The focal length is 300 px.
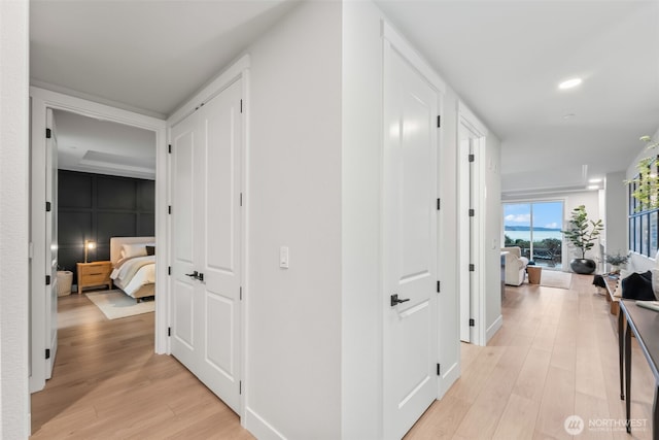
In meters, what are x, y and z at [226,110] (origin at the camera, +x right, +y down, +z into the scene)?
(-0.78, -0.83, 2.24)

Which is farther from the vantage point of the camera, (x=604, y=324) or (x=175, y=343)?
(x=604, y=324)

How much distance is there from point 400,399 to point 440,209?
1.31m

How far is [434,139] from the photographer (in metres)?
2.20

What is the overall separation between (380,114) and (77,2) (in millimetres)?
1744

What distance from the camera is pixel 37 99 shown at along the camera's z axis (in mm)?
2418

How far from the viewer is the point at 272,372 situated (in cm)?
175

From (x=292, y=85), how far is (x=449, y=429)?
233cm

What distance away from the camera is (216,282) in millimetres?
2307

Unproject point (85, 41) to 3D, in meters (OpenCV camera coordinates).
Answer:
(-1.58, -1.16, 1.92)

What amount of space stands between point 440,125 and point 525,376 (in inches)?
89.5

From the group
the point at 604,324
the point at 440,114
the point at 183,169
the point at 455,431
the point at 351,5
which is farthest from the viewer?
the point at 604,324

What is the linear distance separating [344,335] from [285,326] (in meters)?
0.42

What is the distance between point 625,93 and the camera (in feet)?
8.57

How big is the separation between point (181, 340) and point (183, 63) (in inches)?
95.8

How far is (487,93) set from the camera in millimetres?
2643

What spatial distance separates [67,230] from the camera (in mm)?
5836

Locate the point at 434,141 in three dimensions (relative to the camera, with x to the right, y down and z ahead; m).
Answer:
(0.78, -0.58, 2.20)

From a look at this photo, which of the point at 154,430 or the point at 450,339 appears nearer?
the point at 154,430

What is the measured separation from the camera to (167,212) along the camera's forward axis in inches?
120

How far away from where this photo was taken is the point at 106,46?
1978mm

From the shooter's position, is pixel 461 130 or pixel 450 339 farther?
pixel 461 130

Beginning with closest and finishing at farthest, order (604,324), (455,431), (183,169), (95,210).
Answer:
(455,431)
(183,169)
(604,324)
(95,210)
